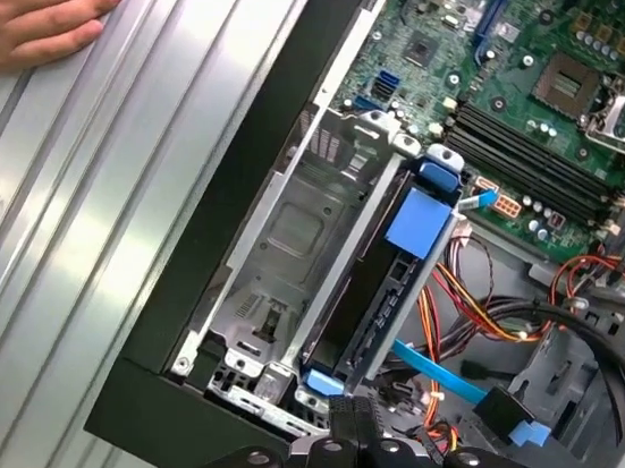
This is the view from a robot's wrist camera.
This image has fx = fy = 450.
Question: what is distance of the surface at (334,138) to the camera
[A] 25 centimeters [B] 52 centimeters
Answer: [A]

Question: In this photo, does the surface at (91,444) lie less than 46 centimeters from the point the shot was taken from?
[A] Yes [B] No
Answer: [A]

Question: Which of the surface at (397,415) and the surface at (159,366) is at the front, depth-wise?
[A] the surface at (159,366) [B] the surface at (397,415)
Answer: [A]

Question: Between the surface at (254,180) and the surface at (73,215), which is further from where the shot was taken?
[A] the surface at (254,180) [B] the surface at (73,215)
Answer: [B]

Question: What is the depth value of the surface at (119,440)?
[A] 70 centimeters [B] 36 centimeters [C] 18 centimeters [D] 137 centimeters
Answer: [C]

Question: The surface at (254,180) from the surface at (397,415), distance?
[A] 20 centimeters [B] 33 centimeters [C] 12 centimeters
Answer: [A]

